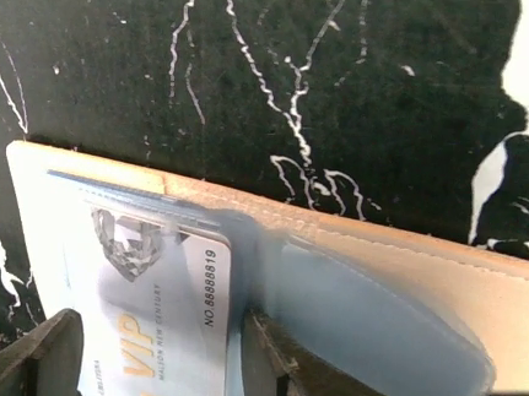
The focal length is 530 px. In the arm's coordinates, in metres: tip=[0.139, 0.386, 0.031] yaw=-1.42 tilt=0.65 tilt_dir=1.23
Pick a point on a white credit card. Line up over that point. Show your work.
White credit card: at (147, 265)
Going straight down, the gripper lands at: (168, 311)
Error right in the picture ≈ -0.006 m
Error up in the picture ≈ 0.013 m
Picture right, in the arm's axes = (cos(yaw), sin(yaw)) = (cos(-1.42), sin(-1.42)) = (0.150, -0.989)
Picture up, in the arm's axes = (-sin(yaw), cos(yaw)) = (0.989, 0.150)
Move = error right × picture right + error up × picture up = -0.006 × (0.150, -0.989) + 0.013 × (0.989, 0.150) = (0.012, 0.008) m
New position = tip + move = (0.139, 0.386) + (0.012, 0.008) = (0.151, 0.394) m
Distance to move = √(0.012² + 0.008²) = 0.014 m
Lined up already (within 0.02 m)? 0.014 < 0.02, so yes
